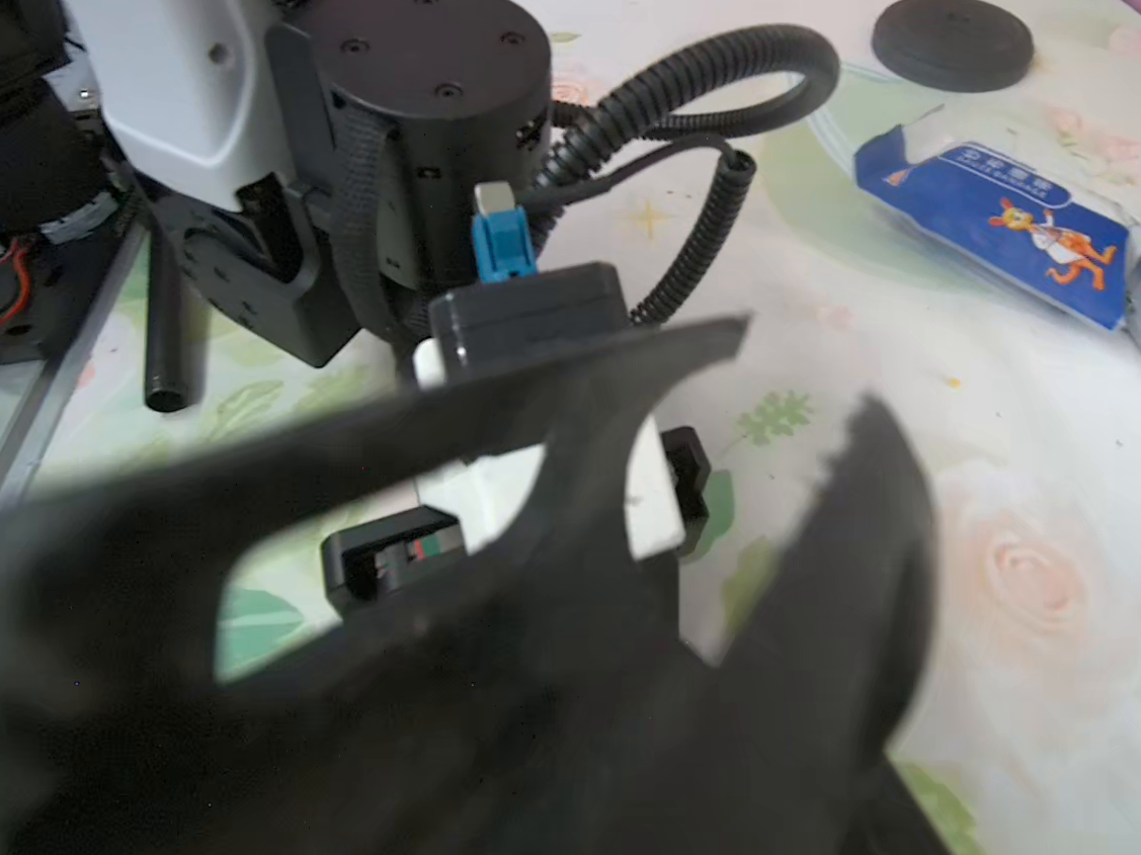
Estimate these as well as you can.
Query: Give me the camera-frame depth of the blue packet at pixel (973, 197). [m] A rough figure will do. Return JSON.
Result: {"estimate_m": 0.34}
